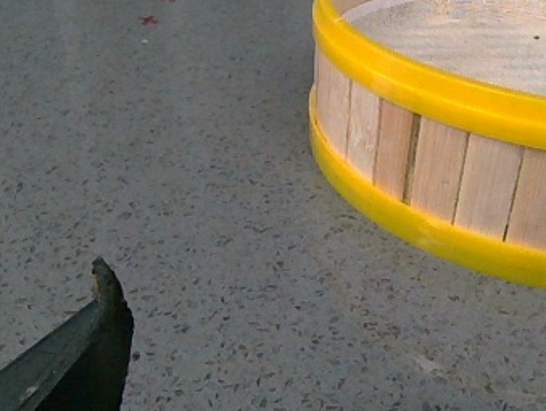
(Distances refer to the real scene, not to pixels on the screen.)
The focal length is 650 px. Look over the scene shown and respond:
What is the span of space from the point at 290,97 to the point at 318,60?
0.079 metres

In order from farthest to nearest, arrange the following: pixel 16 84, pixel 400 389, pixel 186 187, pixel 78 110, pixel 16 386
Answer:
pixel 16 84
pixel 78 110
pixel 186 187
pixel 400 389
pixel 16 386

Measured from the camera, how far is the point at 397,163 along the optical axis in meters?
0.223

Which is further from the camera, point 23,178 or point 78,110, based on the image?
point 78,110

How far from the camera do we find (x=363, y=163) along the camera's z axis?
0.777 ft

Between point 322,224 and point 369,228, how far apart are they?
1.8 centimetres

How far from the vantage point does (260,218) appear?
0.810 ft

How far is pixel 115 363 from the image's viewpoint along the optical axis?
0.094m

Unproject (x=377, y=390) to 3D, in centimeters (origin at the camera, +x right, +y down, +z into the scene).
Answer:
(2.9, 5.1, 17.8)

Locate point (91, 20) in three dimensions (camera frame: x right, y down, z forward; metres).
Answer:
(-0.120, -0.123, 0.434)

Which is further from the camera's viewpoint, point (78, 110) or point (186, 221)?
point (78, 110)

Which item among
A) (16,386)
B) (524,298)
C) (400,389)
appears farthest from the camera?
(524,298)

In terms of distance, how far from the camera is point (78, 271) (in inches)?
8.75

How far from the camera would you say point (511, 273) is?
0.693 ft

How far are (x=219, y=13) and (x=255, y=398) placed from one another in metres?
0.333

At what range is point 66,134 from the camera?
30.2 cm

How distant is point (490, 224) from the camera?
208 millimetres

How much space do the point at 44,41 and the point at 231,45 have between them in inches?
4.47

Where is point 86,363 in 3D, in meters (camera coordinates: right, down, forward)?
(-0.024, 0.020, 0.085)

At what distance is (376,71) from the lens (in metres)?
0.212

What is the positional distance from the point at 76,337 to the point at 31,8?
42.3 cm

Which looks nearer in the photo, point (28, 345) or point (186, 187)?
point (28, 345)

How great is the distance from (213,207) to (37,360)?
0.562ft
